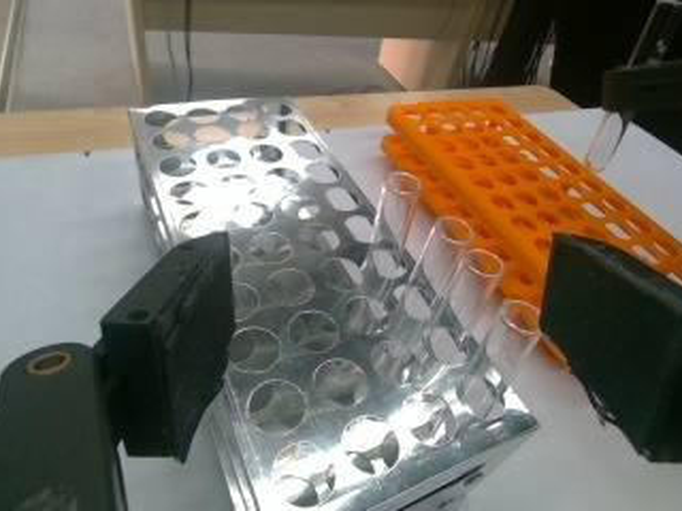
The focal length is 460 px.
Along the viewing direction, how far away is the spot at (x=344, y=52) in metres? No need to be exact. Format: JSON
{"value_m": 2.40}

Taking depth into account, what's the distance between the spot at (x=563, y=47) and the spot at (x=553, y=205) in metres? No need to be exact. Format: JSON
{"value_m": 1.34}

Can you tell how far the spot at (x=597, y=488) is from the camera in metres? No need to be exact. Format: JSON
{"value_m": 0.23}

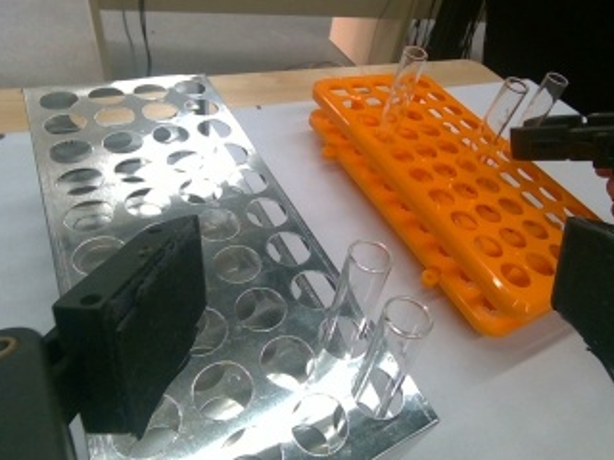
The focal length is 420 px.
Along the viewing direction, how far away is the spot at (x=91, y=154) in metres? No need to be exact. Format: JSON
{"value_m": 0.20}

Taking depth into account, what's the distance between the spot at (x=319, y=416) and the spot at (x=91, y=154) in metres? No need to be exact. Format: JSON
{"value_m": 0.16}

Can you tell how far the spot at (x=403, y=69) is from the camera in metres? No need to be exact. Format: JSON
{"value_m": 0.25}

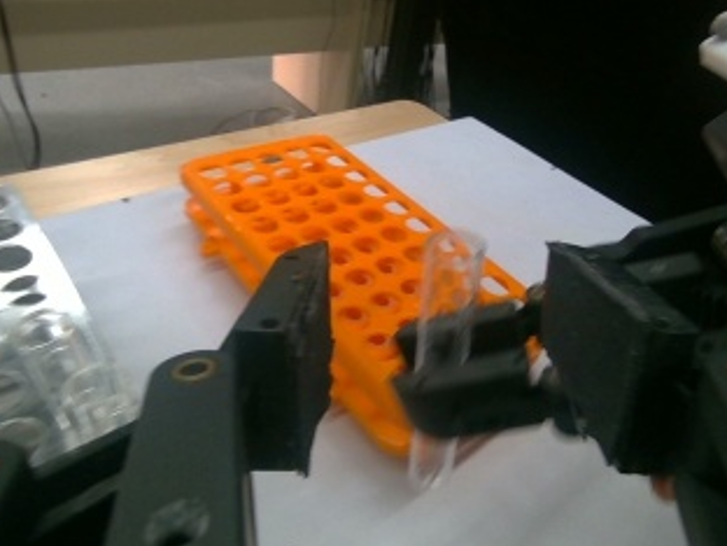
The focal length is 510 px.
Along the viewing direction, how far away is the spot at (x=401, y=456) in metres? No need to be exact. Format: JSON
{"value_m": 0.26}

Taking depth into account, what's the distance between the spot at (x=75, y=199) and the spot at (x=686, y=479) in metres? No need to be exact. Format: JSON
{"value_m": 0.45}

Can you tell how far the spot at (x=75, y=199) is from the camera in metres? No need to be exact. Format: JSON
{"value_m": 0.41}

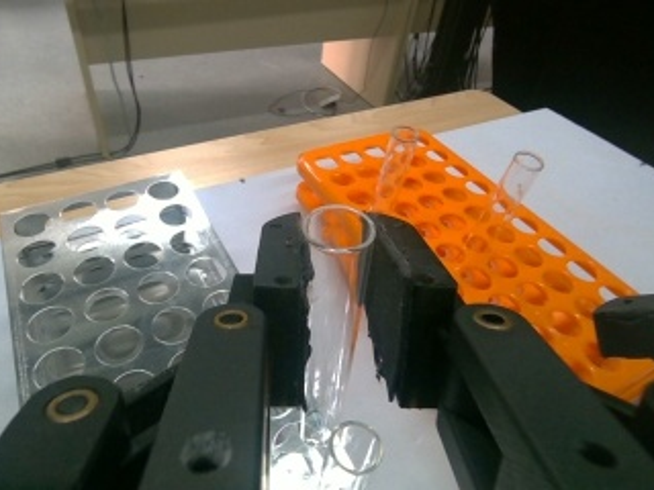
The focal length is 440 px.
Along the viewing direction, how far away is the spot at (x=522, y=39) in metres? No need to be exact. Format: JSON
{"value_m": 1.31}

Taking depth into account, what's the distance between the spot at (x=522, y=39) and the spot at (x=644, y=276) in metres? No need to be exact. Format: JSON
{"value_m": 1.17}

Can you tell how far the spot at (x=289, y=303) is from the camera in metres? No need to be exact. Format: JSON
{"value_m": 0.08}

